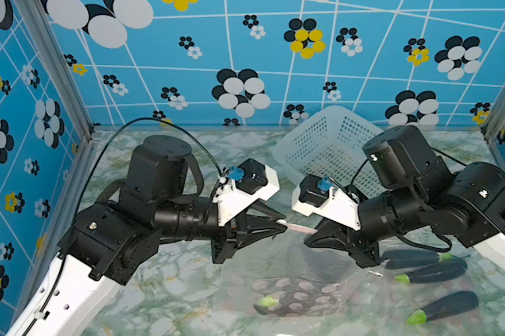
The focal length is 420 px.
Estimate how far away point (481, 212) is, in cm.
42.5
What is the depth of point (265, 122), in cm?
125.5
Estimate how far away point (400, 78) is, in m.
1.128
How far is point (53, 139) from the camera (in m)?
1.108
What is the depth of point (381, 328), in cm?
86.1
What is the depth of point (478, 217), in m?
0.424
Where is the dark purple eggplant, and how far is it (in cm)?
(442, 273), 91.4 cm
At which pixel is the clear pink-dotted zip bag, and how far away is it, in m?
(458, 335), 0.861 m
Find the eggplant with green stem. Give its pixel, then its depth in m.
(460, 301), 0.889 m
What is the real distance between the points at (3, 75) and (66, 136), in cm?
32.3
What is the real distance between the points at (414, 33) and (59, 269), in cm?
94.4
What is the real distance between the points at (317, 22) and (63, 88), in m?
0.683
